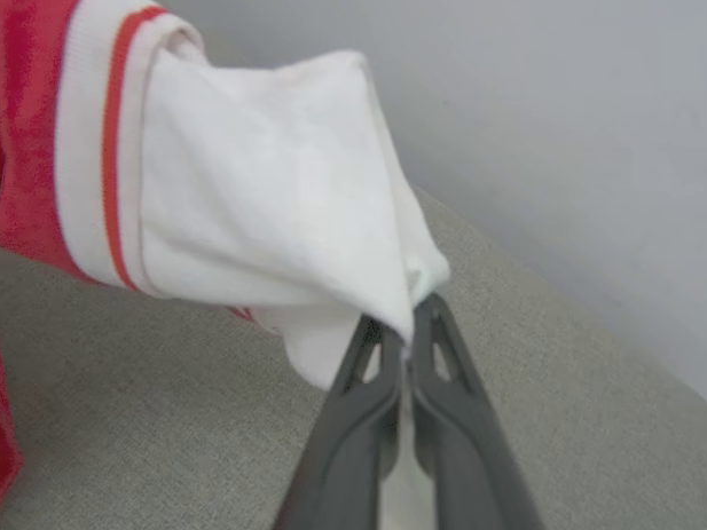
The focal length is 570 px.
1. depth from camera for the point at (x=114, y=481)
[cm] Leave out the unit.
25.9
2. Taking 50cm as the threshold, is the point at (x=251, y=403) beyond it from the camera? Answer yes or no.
no
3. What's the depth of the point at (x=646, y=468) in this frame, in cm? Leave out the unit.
35.2
